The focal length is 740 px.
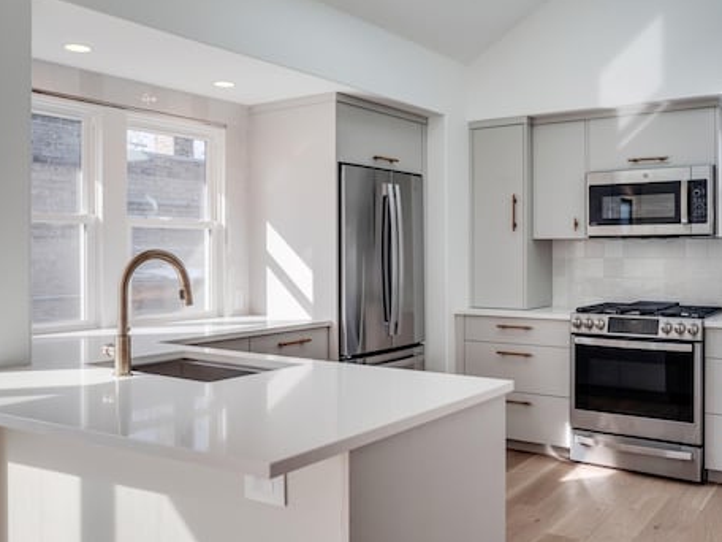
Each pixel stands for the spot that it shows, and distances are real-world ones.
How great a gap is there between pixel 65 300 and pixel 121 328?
1.51m

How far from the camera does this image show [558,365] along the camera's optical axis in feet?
13.8

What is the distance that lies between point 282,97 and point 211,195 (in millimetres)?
699

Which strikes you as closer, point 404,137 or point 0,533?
point 0,533

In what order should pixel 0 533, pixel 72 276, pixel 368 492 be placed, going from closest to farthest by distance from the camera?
pixel 368 492 < pixel 0 533 < pixel 72 276

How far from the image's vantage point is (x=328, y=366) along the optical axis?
238cm

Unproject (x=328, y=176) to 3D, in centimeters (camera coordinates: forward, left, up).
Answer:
(394, 17, 50)

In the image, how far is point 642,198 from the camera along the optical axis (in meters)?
4.08

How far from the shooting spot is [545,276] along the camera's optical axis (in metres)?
4.73

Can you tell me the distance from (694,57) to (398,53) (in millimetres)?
1606

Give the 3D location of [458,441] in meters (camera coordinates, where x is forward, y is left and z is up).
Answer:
(1.93, -0.26, -0.45)

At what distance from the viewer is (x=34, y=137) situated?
3.43m

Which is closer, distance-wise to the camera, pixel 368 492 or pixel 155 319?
pixel 368 492

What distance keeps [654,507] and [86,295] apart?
2887 millimetres

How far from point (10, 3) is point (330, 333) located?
2152mm

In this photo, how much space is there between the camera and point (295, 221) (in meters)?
4.12

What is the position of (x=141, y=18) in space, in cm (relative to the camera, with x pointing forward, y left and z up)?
(280, 82, 95)

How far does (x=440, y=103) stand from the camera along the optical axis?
443cm

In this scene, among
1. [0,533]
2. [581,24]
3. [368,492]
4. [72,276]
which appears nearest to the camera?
[368,492]

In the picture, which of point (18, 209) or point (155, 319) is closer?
point (18, 209)

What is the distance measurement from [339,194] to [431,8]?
1143 mm

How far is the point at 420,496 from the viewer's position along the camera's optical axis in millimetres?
1776

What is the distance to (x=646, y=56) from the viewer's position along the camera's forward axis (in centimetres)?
398
